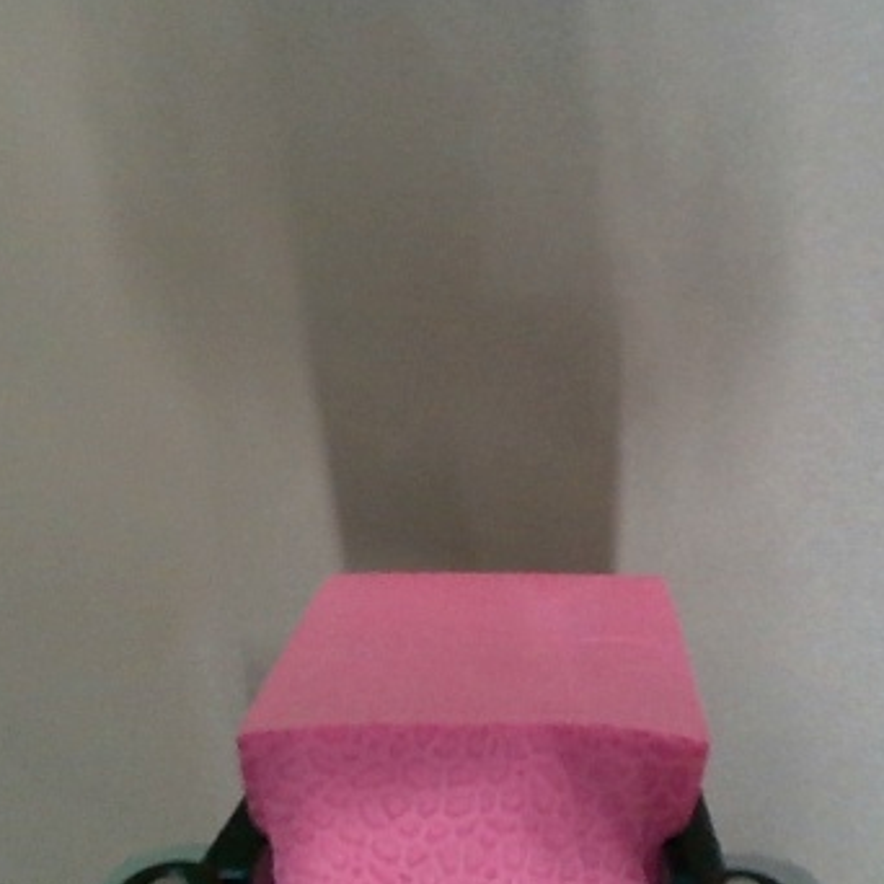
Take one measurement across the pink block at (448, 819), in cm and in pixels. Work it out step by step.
Physical size: about 5.6 cm
Opposite edges: (258, 816), (684, 824)
Apparent size = sqrt((684 - 258)^2 + (824 - 816)^2) = 426 px
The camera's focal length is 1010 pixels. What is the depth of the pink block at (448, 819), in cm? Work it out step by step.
Distance from the camera = focal length * physical size / apparent size = 1010 * 5.6 / 426 = 13.3 cm
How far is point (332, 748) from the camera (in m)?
0.13
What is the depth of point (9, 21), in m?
0.23
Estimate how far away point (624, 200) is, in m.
0.20
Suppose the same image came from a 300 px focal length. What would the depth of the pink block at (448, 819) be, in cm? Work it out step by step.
Distance from the camera = focal length * physical size / apparent size = 300 * 5.6 / 426 = 3.9 cm
